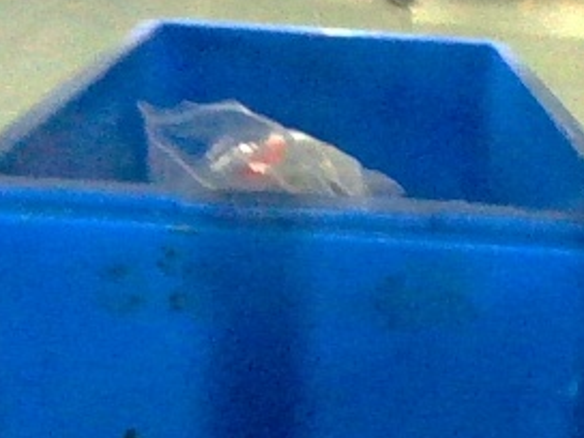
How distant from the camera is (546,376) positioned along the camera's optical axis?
0.41m

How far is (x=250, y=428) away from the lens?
42.8 cm

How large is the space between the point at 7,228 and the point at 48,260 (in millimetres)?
23

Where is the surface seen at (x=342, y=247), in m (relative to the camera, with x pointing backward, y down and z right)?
(-0.394, 0.014, 0.023)

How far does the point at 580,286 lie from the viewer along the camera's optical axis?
39.3 centimetres

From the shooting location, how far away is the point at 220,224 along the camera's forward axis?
0.40 meters

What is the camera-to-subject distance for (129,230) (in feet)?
1.30

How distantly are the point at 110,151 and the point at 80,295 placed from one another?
0.26 meters

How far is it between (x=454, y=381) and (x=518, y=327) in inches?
1.63

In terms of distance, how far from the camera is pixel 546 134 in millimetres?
605

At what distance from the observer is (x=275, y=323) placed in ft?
1.34

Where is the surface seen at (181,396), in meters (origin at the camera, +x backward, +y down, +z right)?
(-0.423, 0.088, -0.054)

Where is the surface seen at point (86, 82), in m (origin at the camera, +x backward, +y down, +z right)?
(-0.622, -0.094, -0.142)

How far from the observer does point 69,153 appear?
22.00 inches

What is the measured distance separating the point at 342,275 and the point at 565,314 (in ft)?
0.35

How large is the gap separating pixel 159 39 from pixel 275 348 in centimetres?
47.7

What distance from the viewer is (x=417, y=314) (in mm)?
402
